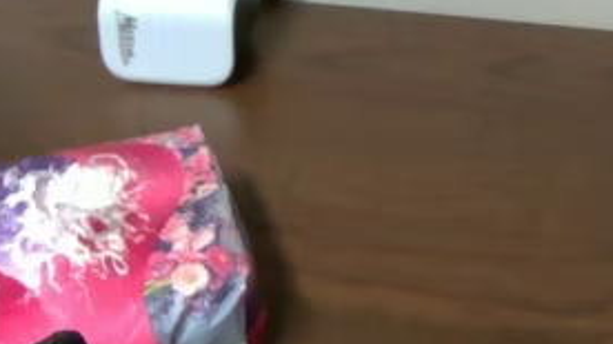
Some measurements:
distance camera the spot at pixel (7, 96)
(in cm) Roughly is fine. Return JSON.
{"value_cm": 51}
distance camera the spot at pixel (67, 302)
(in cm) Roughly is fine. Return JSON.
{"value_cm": 27}
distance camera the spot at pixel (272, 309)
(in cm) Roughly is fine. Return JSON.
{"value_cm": 34}
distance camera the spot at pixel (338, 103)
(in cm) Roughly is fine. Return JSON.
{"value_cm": 48}
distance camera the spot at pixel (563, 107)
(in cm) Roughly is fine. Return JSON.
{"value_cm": 47}
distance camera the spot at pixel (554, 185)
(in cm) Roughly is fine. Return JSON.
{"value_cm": 40}
